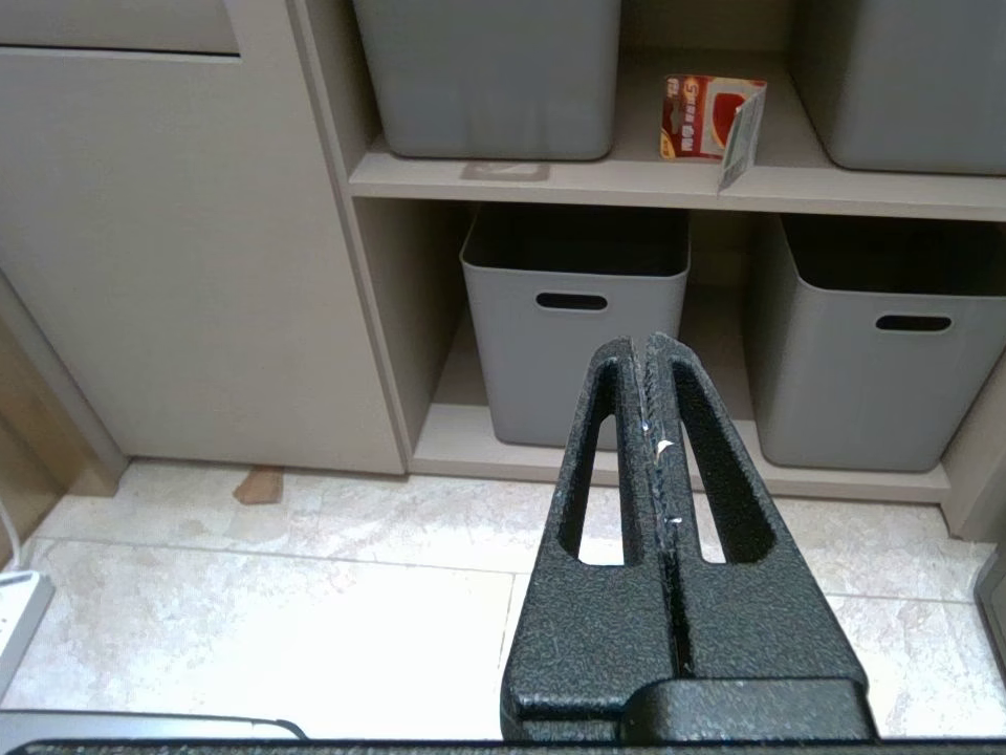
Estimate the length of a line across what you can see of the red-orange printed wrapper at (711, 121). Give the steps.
True size ≈ 7.8 cm
Endpoints: (708, 158), (715, 76)
Apparent size = √((715 − 708)² + (158 − 76)²) = 82 px
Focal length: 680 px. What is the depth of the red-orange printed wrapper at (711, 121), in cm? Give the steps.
Depth = focal length × true size ÷ apparent size = 680 × 7.8 ÷ 82 = 64.7 cm
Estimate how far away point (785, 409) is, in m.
0.848
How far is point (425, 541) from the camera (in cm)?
87.9
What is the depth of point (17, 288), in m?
0.750
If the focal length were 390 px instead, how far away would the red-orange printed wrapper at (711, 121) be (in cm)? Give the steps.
Depth = focal length × true size ÷ apparent size = 390 × 7.8 ÷ 82 = 37.1 cm
